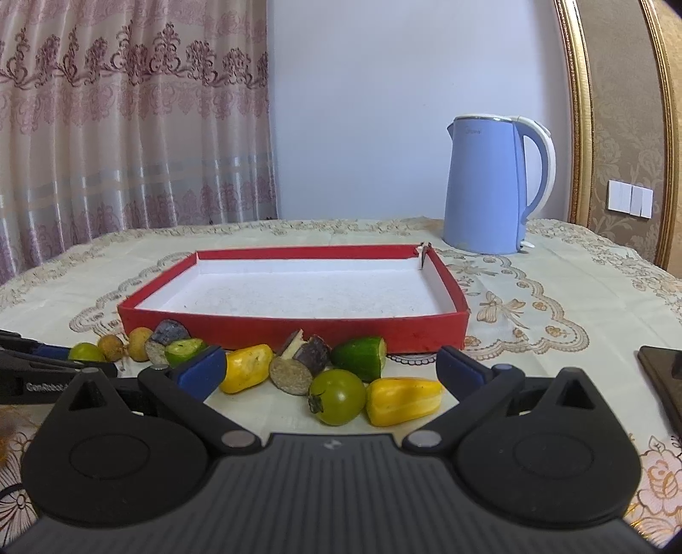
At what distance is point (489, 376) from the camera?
0.087m

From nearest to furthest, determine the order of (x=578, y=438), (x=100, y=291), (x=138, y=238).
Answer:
(x=578, y=438), (x=100, y=291), (x=138, y=238)

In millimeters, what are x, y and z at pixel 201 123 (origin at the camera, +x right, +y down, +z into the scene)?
(-518, -582, 1093)

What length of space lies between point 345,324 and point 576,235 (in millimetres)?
685

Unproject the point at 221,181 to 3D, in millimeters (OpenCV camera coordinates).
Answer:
(-475, -381, 1271)

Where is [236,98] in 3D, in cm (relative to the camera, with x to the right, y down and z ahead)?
(-41.4, -74.7, 119.4)

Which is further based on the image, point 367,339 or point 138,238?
point 138,238

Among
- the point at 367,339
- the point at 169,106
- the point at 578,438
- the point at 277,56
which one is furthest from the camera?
the point at 277,56

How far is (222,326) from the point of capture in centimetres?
24.3

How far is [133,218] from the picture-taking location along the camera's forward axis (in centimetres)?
96.0

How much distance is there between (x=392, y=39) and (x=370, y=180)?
60.0 cm

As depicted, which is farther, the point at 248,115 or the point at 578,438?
the point at 248,115

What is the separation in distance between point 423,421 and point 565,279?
1.117ft

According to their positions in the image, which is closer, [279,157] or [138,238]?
[138,238]

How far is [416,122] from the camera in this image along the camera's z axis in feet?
3.502

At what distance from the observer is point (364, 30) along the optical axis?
1.014m

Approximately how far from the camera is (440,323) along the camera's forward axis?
22.5 cm

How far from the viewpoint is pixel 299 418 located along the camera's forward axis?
0.187m

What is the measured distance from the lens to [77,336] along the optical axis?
266mm

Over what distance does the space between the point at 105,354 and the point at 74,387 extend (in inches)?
8.03

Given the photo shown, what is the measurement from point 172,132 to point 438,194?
1.013 m

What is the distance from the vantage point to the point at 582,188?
2.278ft

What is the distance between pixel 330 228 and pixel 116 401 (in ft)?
1.972
